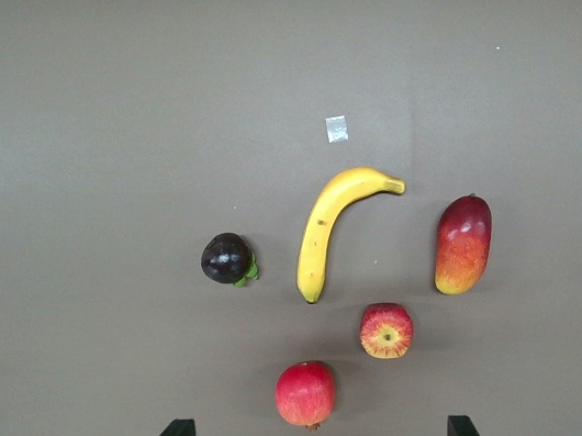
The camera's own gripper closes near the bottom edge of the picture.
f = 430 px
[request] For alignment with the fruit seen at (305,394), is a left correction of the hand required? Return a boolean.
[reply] true
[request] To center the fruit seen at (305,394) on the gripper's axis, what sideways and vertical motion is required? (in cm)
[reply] 5 cm to the left; 12 cm down
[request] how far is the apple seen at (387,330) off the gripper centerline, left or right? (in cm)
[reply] 5 cm to the right
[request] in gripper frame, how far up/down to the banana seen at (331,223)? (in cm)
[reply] 8 cm up
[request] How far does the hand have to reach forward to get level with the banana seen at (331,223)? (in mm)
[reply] 359 mm
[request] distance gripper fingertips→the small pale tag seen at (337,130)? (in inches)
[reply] 17 in
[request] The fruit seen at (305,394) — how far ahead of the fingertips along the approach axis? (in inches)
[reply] 13 in
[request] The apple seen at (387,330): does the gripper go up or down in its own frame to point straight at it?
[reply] down
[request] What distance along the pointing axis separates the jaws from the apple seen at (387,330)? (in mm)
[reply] 338 mm
